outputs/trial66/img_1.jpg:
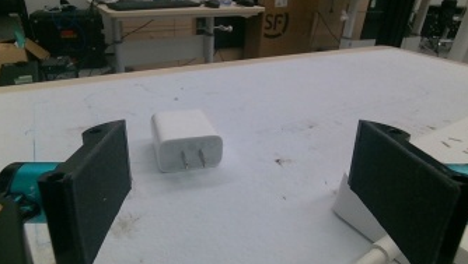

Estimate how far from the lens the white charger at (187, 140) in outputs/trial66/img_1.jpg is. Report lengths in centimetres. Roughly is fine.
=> Approx. 21cm
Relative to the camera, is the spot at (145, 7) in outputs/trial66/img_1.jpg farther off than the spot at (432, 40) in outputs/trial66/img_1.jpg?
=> No
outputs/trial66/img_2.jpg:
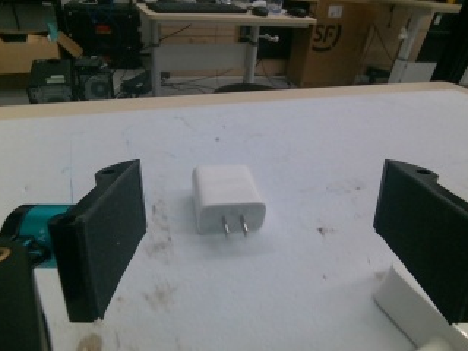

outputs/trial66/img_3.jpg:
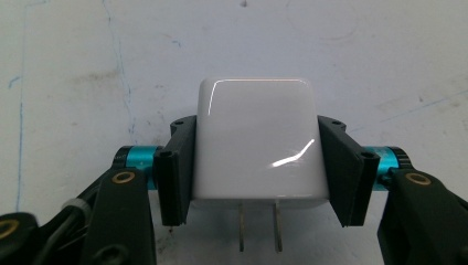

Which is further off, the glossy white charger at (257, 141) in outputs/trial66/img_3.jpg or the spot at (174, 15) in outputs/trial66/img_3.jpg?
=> The spot at (174, 15) in outputs/trial66/img_3.jpg
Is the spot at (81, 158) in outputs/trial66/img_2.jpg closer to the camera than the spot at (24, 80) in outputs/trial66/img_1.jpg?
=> Yes
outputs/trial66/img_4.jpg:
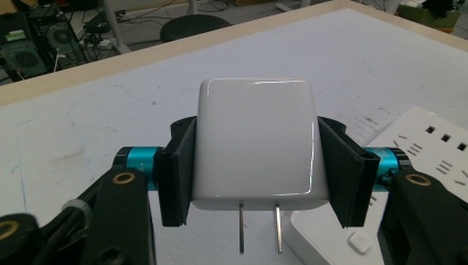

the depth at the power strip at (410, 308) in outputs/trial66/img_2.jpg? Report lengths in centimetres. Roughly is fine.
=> Approx. 17cm
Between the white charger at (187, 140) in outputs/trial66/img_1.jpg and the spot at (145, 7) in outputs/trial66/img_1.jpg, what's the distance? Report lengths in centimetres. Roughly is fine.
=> Approx. 134cm
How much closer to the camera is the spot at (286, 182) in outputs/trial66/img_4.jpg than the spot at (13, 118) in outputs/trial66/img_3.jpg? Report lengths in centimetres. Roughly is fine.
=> 5cm
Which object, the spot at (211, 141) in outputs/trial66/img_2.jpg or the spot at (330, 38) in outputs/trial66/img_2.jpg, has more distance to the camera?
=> The spot at (330, 38) in outputs/trial66/img_2.jpg
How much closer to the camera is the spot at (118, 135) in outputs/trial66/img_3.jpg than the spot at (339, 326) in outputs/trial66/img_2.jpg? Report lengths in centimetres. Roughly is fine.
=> 5cm
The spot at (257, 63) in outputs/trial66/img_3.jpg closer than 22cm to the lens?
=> Yes
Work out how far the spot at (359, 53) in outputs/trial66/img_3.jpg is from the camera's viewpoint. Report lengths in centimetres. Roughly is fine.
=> Approx. 16cm
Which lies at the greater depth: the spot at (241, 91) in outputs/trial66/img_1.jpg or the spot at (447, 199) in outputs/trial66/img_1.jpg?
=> The spot at (241, 91) in outputs/trial66/img_1.jpg
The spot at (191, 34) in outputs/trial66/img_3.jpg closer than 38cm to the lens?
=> Yes
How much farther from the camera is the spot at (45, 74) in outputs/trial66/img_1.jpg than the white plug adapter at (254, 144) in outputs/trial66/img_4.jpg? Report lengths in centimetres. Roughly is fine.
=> 136cm
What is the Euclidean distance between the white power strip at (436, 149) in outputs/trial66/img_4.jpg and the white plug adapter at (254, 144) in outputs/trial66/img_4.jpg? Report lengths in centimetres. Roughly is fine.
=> Approx. 23cm
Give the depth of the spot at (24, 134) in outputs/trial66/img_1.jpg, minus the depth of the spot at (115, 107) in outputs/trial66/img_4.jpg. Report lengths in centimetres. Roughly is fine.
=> -4cm
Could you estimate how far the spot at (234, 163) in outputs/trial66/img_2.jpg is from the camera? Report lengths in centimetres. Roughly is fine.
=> Approx. 31cm
